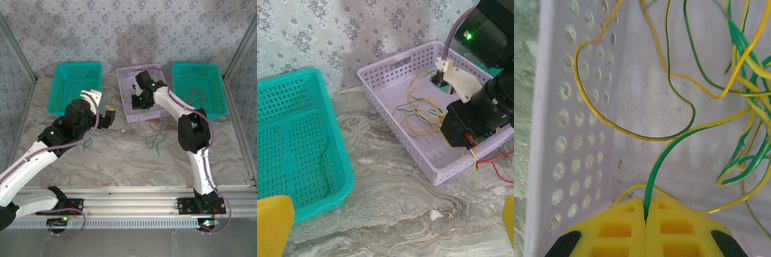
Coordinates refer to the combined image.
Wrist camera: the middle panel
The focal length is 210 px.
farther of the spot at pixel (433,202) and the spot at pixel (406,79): The spot at pixel (406,79)
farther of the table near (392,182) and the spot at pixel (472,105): The table near (392,182)
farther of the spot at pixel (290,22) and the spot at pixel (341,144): The spot at pixel (290,22)
